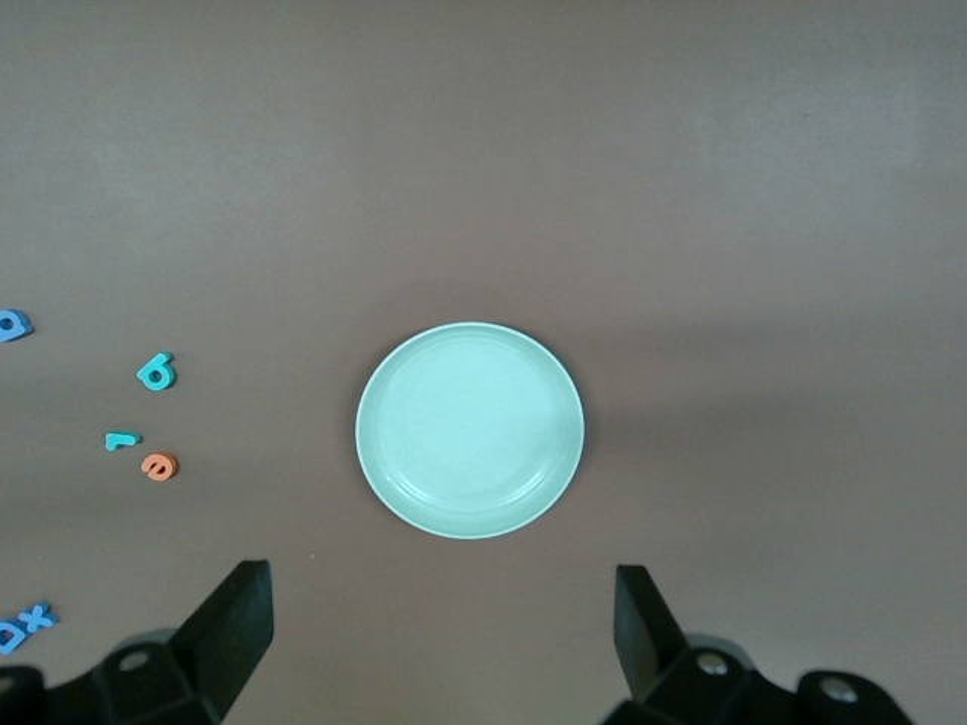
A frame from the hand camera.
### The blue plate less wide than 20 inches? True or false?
True

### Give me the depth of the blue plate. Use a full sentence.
Relative to the camera, the blue plate sits at a depth of 20.7 inches.

